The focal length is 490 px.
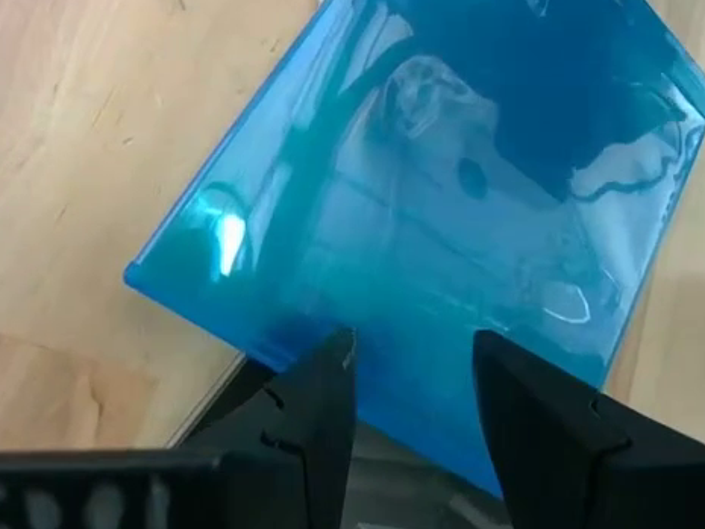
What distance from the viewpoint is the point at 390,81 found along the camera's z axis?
13.7 centimetres

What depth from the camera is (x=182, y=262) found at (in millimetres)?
117

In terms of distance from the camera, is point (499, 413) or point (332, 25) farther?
point (332, 25)

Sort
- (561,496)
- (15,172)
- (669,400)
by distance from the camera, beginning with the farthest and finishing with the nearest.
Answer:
(669,400) → (15,172) → (561,496)

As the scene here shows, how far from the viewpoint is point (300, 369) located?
8.3 cm

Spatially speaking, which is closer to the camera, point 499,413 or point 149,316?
point 499,413

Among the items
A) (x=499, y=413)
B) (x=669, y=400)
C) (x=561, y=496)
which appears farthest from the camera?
(x=669, y=400)

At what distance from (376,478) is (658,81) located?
0.17 m

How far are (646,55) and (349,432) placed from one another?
17.6cm

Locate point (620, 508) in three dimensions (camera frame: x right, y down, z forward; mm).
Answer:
(30, 27, 53)

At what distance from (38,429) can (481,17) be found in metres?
0.17

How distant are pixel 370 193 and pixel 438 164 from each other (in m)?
0.02

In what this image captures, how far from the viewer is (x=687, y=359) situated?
0.21 meters

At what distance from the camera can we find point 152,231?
0.426 feet

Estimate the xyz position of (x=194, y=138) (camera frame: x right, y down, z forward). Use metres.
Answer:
(-0.043, -0.034, 0.135)

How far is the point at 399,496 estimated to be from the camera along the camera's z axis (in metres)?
0.15

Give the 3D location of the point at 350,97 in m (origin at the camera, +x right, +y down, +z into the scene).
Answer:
(0.000, -0.045, 0.133)

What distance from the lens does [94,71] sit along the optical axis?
0.13 meters

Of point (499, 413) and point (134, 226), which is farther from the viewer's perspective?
point (134, 226)

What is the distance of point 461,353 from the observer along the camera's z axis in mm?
139

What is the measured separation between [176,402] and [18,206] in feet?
0.20

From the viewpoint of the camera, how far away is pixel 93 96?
12.6 centimetres

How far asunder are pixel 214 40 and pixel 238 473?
5.12 inches
